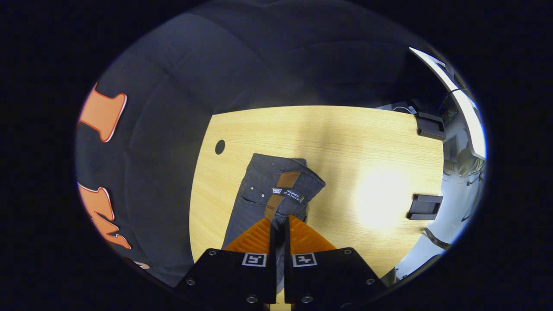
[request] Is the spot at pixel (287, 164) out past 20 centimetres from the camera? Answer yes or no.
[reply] yes
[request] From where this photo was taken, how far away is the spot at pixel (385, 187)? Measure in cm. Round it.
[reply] 20 centimetres
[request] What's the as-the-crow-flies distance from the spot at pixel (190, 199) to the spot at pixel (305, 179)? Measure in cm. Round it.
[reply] 58 centimetres
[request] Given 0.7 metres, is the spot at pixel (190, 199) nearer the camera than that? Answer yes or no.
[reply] yes
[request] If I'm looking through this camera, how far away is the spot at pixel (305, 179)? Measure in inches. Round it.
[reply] 5 inches
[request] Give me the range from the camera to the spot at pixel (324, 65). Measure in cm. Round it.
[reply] 53 centimetres
